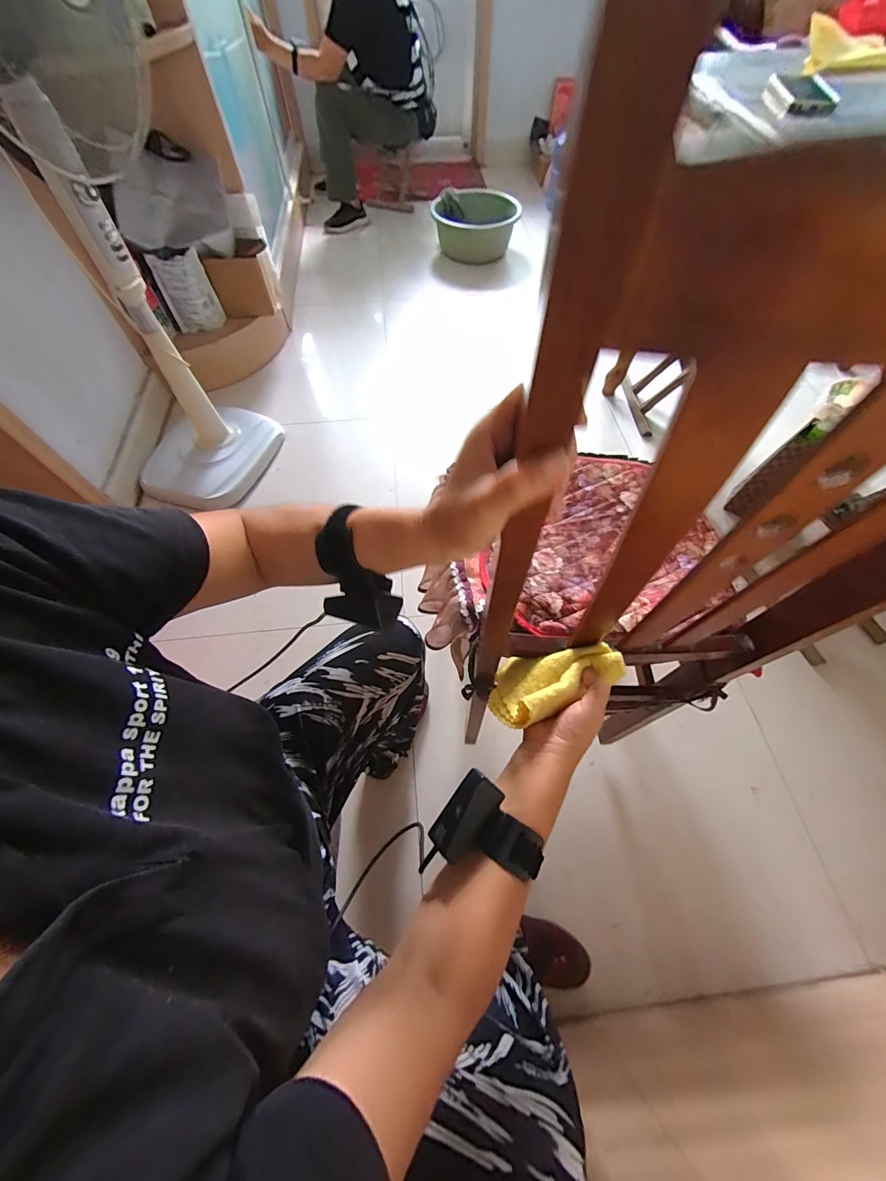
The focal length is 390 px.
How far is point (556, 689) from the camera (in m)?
0.398
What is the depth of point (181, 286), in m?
1.224
